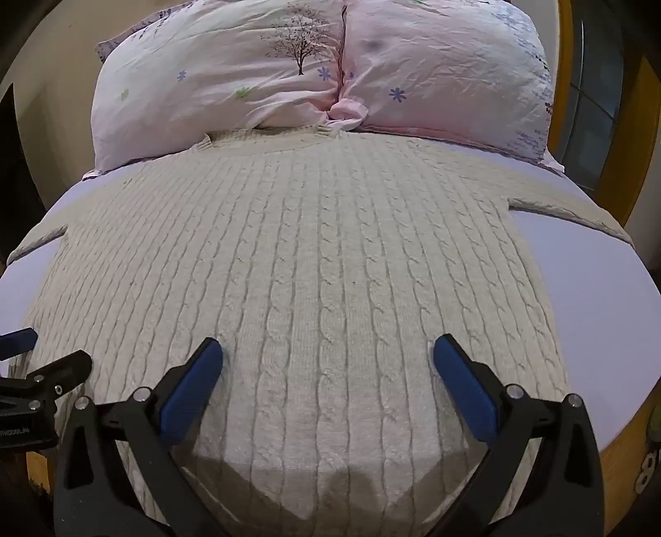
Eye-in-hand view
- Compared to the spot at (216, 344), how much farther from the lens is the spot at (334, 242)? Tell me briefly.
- 5.7 centimetres more distance.
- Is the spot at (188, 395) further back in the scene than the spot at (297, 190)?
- no
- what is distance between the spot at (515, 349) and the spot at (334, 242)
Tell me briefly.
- About 11.9 centimetres.
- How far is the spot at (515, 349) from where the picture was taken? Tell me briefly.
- Depth: 9.8 centimetres.
